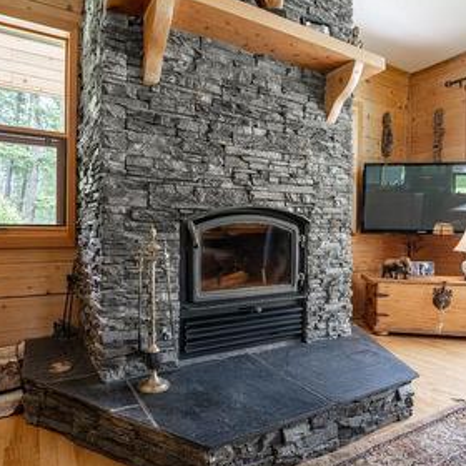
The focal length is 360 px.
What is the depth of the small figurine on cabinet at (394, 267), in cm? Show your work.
Edge pixels: (381, 267), (410, 267)
Real size: about 25.8 cm
Size in the image = 410 - 381 = 29 px
Depth = focal length * real size / size in the image = 360 * 25.8 / 29 = 320.3 cm
